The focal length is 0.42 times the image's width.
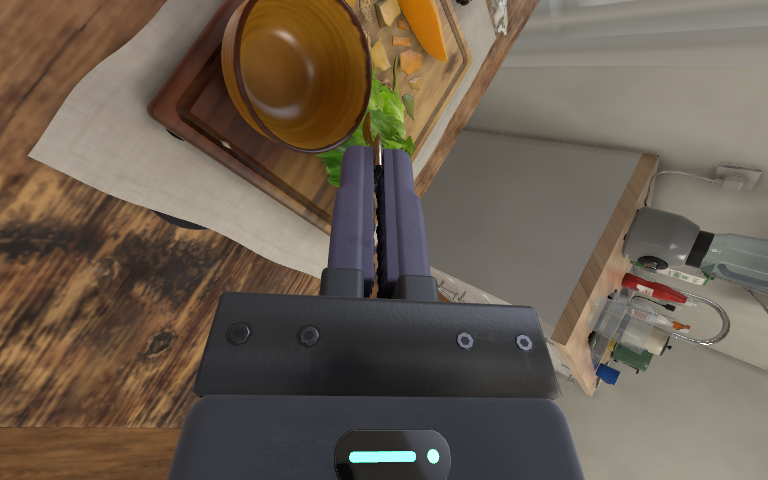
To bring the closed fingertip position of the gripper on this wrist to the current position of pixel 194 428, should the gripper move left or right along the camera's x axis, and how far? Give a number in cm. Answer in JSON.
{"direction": "left", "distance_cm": 2.7}

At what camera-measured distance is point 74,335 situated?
253mm

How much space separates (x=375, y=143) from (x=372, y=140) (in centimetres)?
3.4

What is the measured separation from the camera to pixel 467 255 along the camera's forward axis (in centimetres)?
114.8

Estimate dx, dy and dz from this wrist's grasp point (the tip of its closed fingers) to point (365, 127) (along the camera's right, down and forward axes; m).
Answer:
(-0.007, -0.034, 0.059)

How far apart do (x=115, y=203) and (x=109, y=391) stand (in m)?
0.162

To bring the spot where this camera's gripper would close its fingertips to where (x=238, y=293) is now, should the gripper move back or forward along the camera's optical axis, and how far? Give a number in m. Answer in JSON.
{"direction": "back", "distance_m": 0.059}

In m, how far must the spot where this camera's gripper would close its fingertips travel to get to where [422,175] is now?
0.366

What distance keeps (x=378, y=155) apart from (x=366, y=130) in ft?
0.255

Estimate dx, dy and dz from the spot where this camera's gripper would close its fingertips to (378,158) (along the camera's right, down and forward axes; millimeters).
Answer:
(1, 1, -13)

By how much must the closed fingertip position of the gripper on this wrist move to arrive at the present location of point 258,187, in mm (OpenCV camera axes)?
(-108, -18, 170)

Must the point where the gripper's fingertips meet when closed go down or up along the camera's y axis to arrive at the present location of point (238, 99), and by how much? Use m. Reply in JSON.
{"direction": "up", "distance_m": 0.061}

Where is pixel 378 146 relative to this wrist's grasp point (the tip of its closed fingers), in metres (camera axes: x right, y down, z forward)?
(0.001, -0.003, -0.013)

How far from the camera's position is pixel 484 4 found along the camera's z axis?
0.455 m

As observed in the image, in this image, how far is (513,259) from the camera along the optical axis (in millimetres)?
1061

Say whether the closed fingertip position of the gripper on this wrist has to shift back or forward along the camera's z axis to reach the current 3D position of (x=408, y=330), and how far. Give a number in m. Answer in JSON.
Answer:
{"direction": "back", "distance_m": 0.058}

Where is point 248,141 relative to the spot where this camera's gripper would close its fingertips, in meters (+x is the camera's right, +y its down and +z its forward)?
(-0.108, -0.053, 0.150)

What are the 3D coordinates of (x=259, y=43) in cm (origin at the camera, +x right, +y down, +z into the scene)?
(-9.4, -14.8, 25.4)

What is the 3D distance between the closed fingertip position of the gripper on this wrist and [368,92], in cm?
16.9

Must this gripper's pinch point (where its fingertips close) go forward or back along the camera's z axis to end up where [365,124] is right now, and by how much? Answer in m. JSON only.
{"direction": "forward", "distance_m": 0.060}
